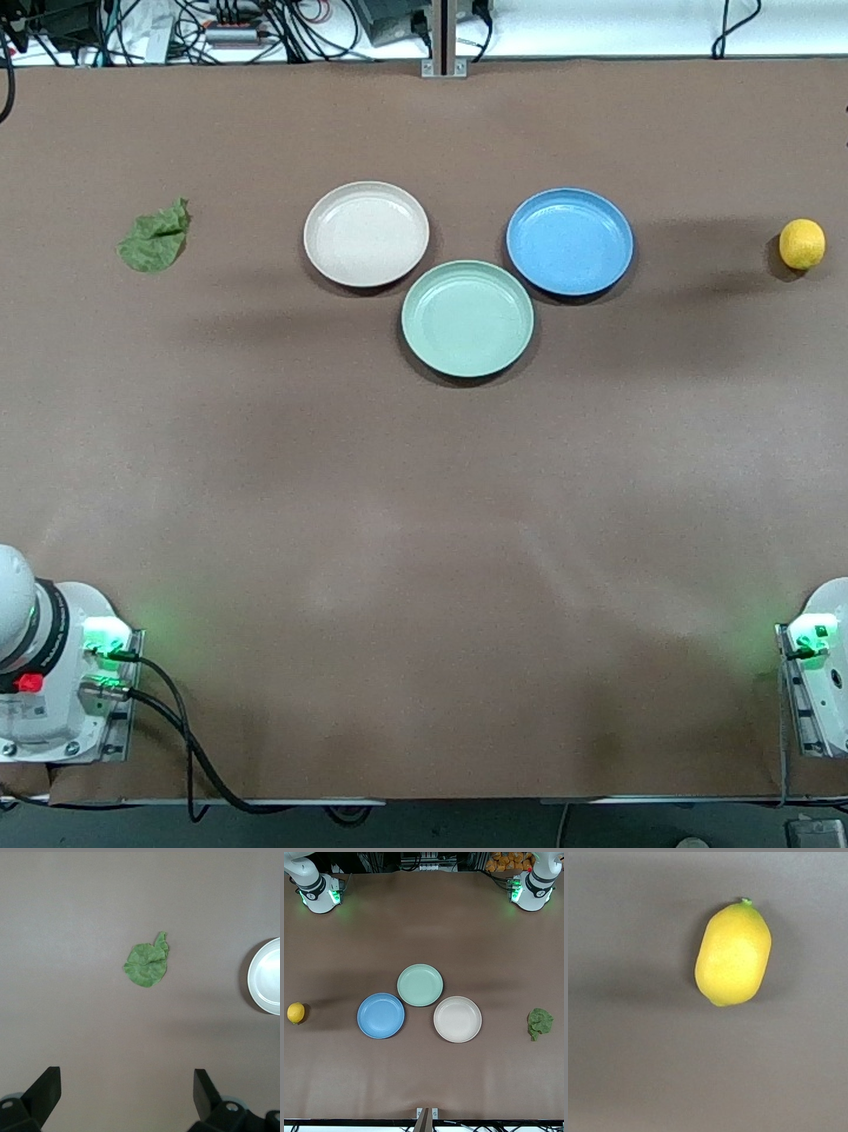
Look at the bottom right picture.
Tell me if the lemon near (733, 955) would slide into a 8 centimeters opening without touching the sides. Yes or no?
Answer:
Yes
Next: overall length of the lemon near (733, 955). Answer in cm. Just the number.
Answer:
9.2
